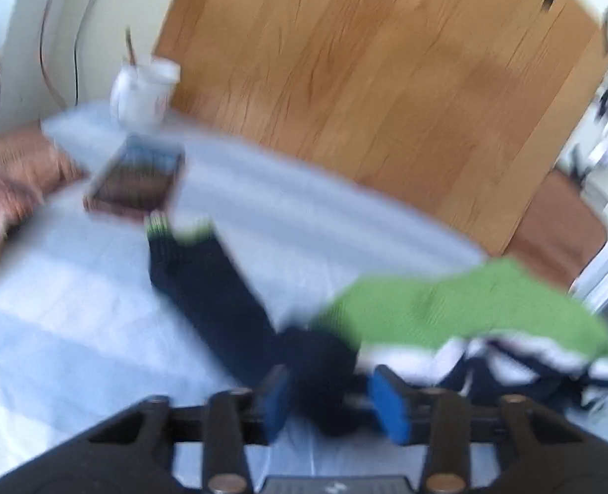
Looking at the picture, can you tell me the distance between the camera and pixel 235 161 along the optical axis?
53.8cm

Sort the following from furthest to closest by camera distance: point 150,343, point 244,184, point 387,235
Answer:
point 387,235, point 244,184, point 150,343

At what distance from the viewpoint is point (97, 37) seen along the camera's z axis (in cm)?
49.7

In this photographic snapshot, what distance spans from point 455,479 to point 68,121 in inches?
22.30

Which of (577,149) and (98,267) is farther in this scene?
(577,149)

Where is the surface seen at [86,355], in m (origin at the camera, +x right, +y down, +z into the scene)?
(-0.146, 0.067, 0.210)

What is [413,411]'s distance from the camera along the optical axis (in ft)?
0.293

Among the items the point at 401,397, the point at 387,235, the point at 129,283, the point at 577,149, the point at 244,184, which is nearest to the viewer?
the point at 401,397

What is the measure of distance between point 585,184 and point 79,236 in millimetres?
963

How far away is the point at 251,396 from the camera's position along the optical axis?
9.7 cm

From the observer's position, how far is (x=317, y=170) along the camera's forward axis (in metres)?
0.653

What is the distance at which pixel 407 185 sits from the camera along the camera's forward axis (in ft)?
2.289

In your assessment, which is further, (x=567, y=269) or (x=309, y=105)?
(x=567, y=269)

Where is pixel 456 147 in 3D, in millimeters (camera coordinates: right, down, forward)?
(288, -198, 658)

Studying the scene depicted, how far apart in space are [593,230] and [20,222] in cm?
111.4

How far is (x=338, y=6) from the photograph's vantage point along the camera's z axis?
1.685 feet

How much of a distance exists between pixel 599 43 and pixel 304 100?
63.8 centimetres

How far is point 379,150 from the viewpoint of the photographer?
25.99 inches

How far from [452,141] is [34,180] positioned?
2.176ft

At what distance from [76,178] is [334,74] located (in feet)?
1.430

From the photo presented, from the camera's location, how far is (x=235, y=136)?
2.036ft

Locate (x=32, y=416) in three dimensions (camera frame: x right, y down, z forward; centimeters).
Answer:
(-16.3, 9.2, 15.8)

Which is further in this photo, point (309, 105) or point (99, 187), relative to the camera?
point (309, 105)
